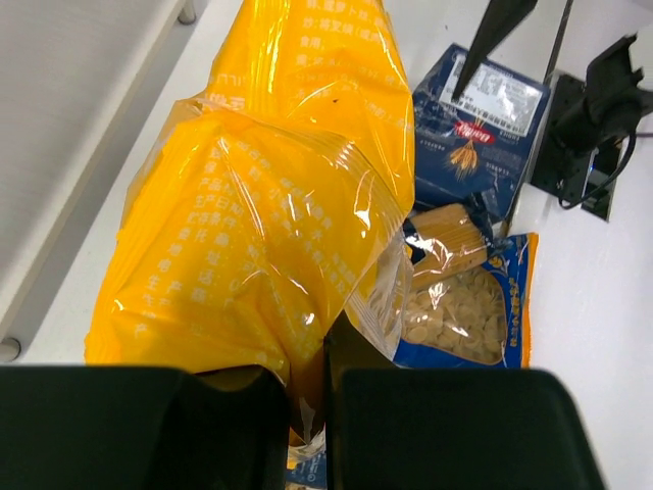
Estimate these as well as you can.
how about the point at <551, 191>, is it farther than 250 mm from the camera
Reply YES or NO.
YES
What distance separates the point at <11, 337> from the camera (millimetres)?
415 mm
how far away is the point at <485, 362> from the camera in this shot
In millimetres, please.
427 mm
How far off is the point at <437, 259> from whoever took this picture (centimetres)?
41.2 cm
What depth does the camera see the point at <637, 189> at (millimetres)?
562 mm
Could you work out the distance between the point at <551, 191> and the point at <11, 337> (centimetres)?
66.6 cm
